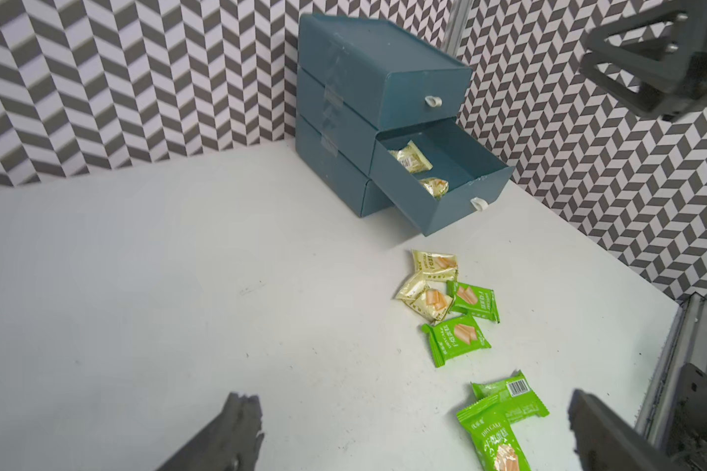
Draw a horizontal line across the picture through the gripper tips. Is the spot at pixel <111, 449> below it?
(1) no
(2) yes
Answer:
(2) yes
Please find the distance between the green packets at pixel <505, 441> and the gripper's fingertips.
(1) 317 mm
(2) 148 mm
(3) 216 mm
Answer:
(1) 317 mm
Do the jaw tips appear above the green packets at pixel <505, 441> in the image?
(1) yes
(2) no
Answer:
(1) yes
